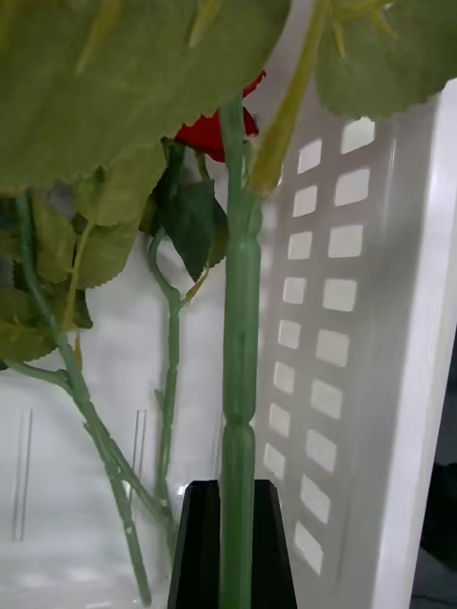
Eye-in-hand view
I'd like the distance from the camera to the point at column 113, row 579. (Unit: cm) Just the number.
20.3

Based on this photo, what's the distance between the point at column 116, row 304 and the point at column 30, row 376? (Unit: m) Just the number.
0.056

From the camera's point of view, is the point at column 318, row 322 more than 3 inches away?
yep

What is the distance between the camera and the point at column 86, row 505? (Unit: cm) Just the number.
20.3

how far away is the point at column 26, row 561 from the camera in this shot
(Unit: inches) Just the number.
7.7

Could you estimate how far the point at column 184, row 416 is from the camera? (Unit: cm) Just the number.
22.6

